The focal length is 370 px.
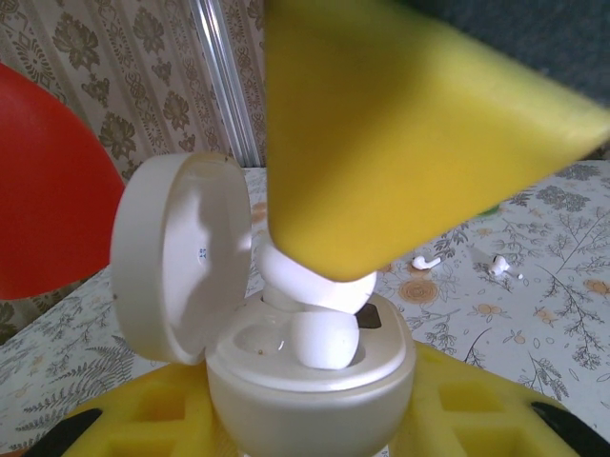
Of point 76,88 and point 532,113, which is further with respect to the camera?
point 76,88

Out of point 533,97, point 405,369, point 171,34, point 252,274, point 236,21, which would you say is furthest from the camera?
point 236,21

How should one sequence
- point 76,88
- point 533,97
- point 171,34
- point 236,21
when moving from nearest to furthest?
point 533,97, point 76,88, point 171,34, point 236,21

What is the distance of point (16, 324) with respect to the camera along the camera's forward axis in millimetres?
460

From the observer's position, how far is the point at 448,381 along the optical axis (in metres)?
0.07

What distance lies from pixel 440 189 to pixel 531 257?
42.6cm

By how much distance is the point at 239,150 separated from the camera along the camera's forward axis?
33.38 inches

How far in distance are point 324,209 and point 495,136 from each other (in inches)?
0.81

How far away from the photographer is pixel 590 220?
43.3cm

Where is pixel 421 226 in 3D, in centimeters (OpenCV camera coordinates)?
(1.3, 0.0, 4.3)

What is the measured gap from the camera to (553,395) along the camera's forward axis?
0.867ft

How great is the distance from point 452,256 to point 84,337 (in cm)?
42.9

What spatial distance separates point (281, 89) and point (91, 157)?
18.9 cm

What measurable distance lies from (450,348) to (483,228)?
20.2 centimetres

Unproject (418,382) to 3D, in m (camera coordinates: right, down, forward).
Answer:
(0.020, 0.027, 0.066)

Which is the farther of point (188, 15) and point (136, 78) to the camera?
point (188, 15)

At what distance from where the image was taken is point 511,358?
296 millimetres

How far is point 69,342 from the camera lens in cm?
41.5

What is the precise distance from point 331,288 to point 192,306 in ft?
0.09

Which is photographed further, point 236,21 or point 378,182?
point 236,21

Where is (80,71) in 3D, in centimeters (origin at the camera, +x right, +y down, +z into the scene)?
(-32.3, -22.3, 52.1)

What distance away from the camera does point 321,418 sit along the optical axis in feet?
0.17

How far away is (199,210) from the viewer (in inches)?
3.13
